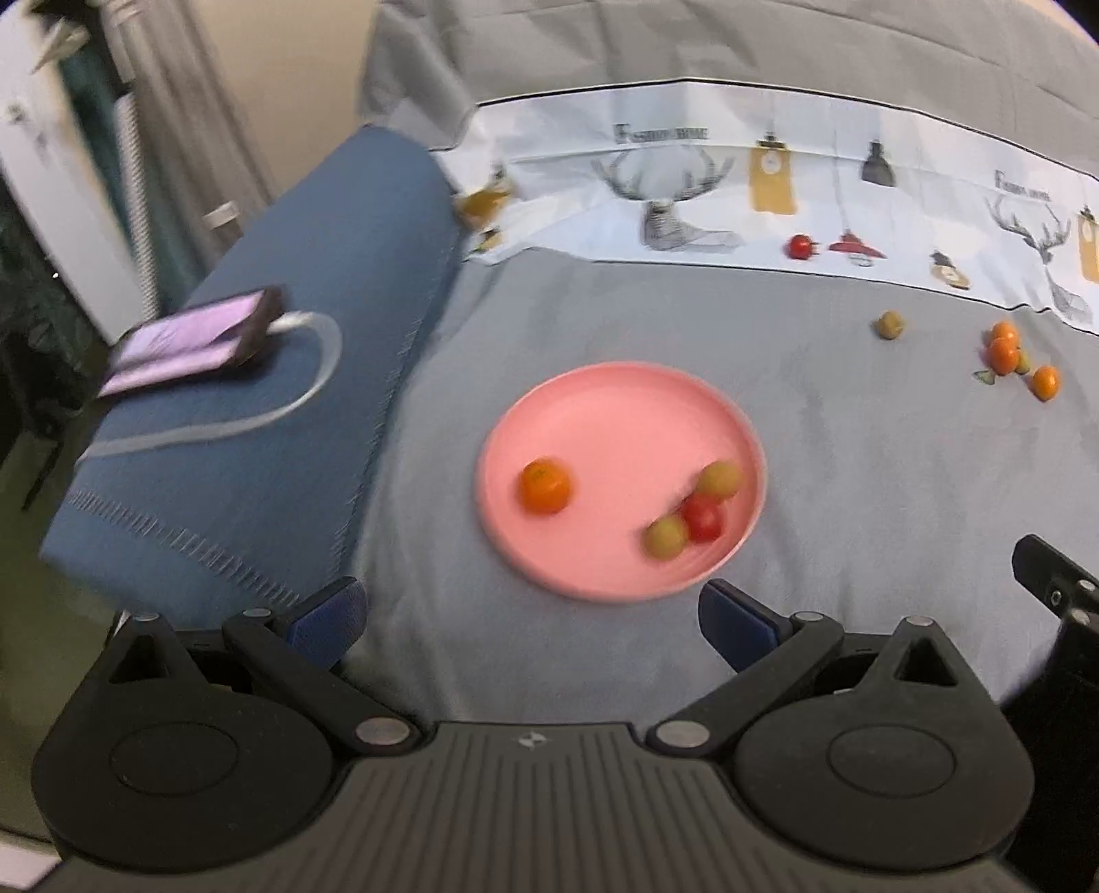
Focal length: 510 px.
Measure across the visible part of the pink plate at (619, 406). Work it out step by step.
Actual size ~ 20.2 cm
Edges: (474, 481), (765, 481)
Size in the image = 765 - 474 = 291 px
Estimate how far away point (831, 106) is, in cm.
46.9
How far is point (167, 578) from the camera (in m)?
0.205
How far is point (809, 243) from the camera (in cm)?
48.7
